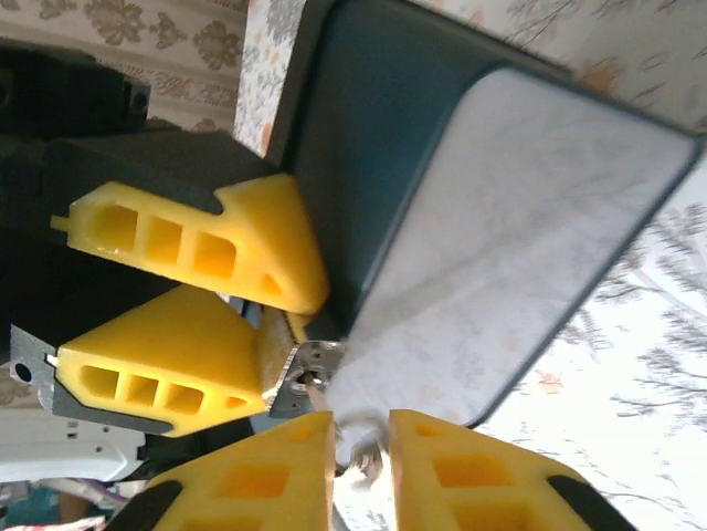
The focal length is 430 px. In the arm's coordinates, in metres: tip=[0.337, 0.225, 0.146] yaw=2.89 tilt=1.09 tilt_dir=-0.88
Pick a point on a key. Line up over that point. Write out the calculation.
Key: pixel (313, 391)
Where the gripper would land: (653, 372)
Offset right in the image ≈ -0.021 m
Offset up in the image ≈ 0.005 m (measured in the arm's xy plane; from this camera angle, the point appears below the landing spot)
Image right, in the arm's axes = (cos(yaw), sin(yaw)) = (cos(2.89), sin(2.89)) = (-0.969, 0.249)
Image up, in the arm's axes = (-sin(yaw), cos(yaw)) = (-0.249, -0.969)
Move = offset right · image right + offset up · image up = -0.021 · (-0.969, 0.249) + 0.005 · (-0.249, -0.969) = (0.019, -0.010) m
New position = tip + move = (0.337, 0.225) + (0.019, -0.010) = (0.356, 0.215) m
Distance to move = √(0.019² + (-0.010)²) = 0.021 m
Lined up already (within 0.02 m)? 0.021 ≥ 0.02, so no
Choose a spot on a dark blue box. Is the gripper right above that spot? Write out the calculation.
Dark blue box: pixel (376, 166)
Where the gripper would land: (653, 372)
Offset right in the image ≈ -0.002 m
Offset up in the image ≈ 0.060 m
Image right, in the arm's axes = (cos(yaw), sin(yaw)) = (cos(2.89), sin(2.89)) = (-0.969, 0.249)
Image up, in the arm's axes = (-sin(yaw), cos(yaw)) = (-0.249, -0.969)
Move = offset right · image right + offset up · image up = -0.002 · (-0.969, 0.249) + 0.060 · (-0.249, -0.969) = (-0.013, -0.059) m
New position = tip + move = (0.337, 0.225) + (-0.013, -0.059) = (0.324, 0.166) m
Distance to move = √((-0.013)² + (-0.059)²) = 0.060 m
Lined up (within 0.02 m)? 0.060 ≥ 0.02, so no
